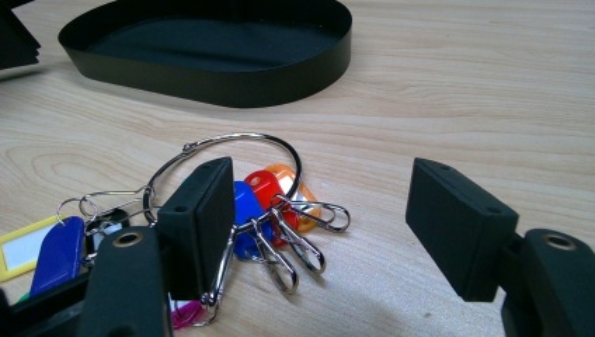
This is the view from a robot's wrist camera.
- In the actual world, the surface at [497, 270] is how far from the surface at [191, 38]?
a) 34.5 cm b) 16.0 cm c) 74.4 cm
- a)
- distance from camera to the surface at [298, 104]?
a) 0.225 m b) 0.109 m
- a)
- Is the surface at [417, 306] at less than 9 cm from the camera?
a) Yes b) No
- b)
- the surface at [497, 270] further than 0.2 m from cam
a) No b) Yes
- a)
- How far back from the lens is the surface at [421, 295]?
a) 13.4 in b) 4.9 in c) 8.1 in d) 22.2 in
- b)
